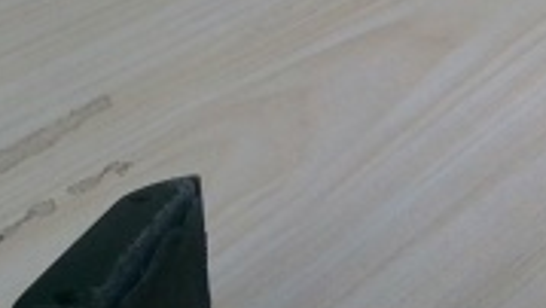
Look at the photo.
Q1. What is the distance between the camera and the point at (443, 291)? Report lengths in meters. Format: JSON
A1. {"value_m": 0.168}

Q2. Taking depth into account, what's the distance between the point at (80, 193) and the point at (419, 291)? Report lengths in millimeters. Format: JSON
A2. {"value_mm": 101}

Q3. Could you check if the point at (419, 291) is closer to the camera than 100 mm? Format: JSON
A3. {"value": false}

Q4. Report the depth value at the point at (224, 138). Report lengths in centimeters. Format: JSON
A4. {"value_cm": 20.6}

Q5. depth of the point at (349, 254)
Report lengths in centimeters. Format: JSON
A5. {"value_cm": 17.8}

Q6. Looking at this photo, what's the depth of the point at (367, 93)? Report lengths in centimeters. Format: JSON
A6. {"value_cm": 21.0}

